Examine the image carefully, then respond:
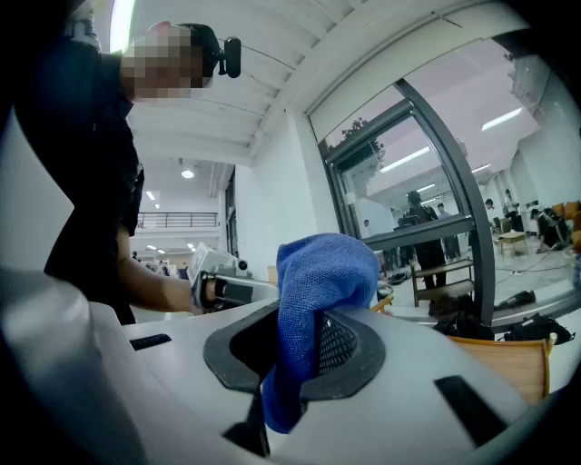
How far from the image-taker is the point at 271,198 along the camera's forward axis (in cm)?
152.3

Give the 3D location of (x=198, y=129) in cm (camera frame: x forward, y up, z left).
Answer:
(152.6, 155.3, 147.1)

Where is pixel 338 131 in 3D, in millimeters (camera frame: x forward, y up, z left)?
(1038, 903, -380)

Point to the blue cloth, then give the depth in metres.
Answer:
(322,268), 0.083 metres

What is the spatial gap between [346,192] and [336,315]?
117.8 cm

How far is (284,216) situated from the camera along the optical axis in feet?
4.31

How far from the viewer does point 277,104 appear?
1301mm

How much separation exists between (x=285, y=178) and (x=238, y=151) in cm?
138.5

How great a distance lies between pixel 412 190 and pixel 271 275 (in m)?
1.53

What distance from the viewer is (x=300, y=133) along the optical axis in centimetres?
115.1

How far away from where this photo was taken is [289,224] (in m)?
1.25

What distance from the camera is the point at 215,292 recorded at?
0.595 ft

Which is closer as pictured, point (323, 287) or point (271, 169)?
point (323, 287)

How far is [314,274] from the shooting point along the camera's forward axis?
8.2 cm

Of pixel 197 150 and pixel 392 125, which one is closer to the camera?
pixel 392 125

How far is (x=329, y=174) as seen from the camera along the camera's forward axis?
117.4cm

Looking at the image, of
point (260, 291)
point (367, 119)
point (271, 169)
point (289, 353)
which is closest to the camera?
point (289, 353)

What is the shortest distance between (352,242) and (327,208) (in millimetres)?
1011
